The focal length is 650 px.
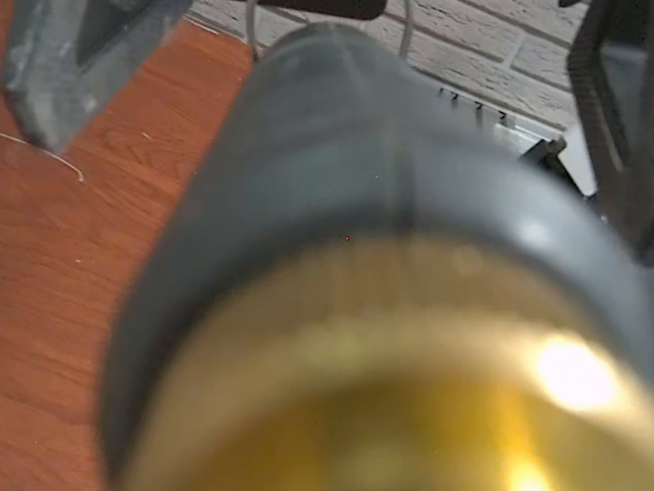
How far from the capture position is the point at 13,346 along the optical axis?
1.239ft

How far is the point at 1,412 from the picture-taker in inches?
13.96

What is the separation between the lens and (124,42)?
0.110 m

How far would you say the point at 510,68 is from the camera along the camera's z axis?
692 mm

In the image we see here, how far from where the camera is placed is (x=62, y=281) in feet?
1.353
